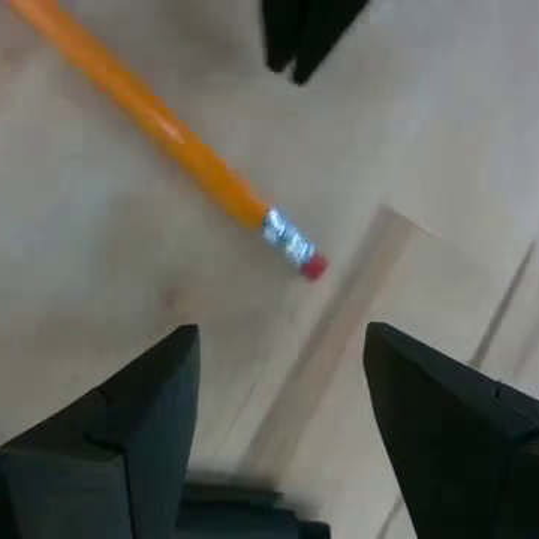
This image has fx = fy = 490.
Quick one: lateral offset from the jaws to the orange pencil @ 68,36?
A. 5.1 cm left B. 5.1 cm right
A
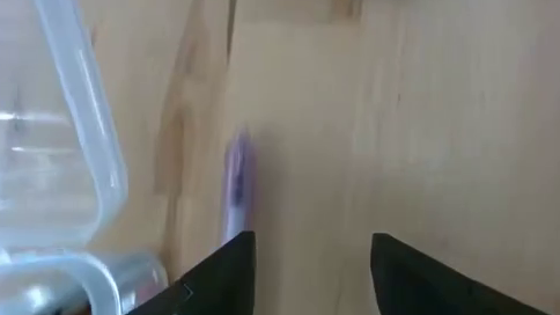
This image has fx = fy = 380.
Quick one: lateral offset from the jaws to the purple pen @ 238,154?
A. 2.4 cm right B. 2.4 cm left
B
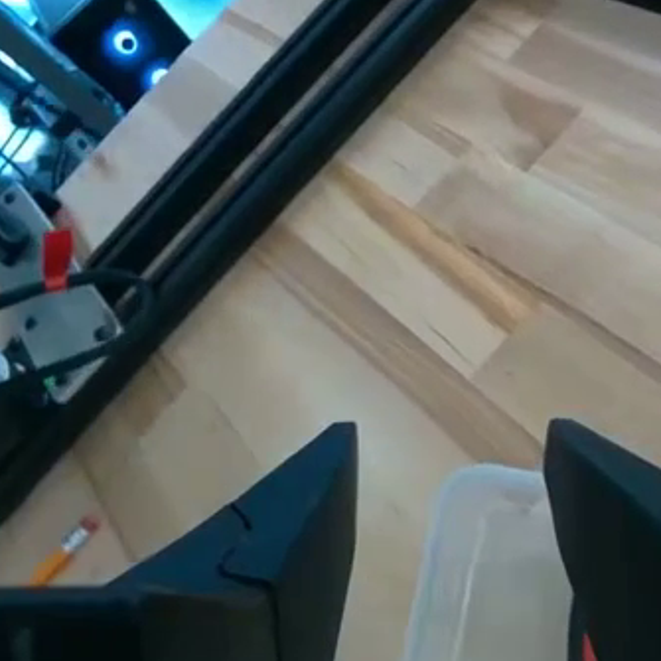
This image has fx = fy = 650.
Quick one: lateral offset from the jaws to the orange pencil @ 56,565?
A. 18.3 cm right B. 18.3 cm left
B
